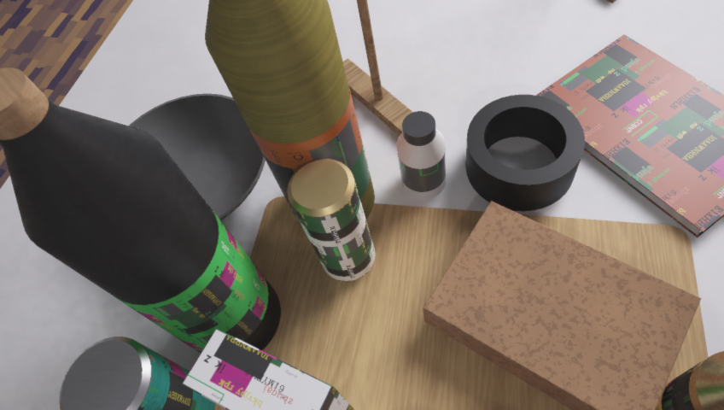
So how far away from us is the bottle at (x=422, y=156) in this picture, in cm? 47.7 cm
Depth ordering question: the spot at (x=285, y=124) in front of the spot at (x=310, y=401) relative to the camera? no
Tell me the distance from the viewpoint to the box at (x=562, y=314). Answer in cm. 41.8 cm
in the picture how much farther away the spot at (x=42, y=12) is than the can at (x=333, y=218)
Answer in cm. 163.8 cm
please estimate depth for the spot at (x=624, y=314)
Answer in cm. 41.1 cm
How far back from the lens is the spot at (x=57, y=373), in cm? 49.8 cm
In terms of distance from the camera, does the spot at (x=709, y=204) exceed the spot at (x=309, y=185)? yes
